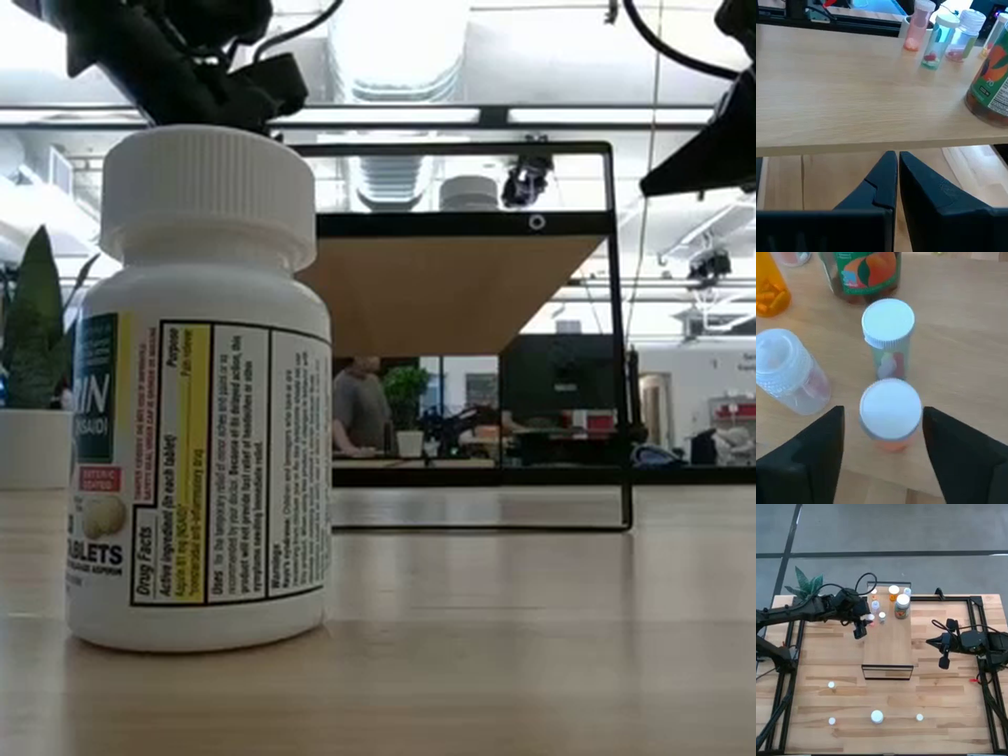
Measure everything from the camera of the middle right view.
Operator: how wide would u say the bottle at pixel (891, 415) is
Report lengths in centimeters.
Robot: The physical width of the bottle at pixel (891, 415) comes out to 2.6 centimeters.
